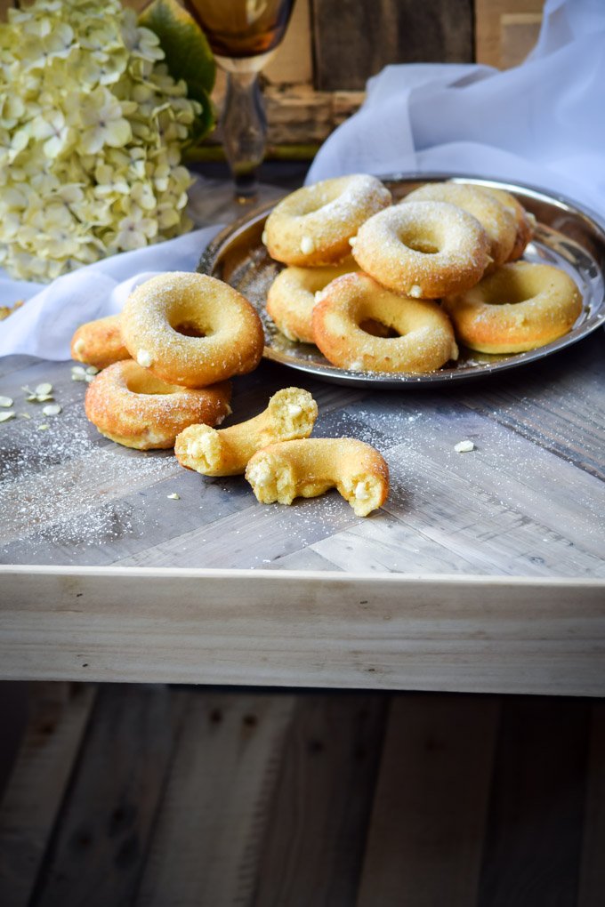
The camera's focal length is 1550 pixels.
(1) Along the viewing direction, how far away is the stack of doughnuts near [410, 276]?
Solution: Roughly 0.786 m
(2) Along the viewing direction, how far away is the doughnut near [391, 311]?
Solution: Roughly 0.815 m
(3) Along the viewing direction, how far away is the glass stem near [244, 131]?
Solution: Roughly 0.993 m
(4) Along the viewing direction, how far away is the powdered sugar doughnut near [149, 406]?
Solution: Roughly 0.763 m
(5) Along the viewing direction, how far away is the spot at pixel [350, 341]?
Solution: Roughly 0.789 m
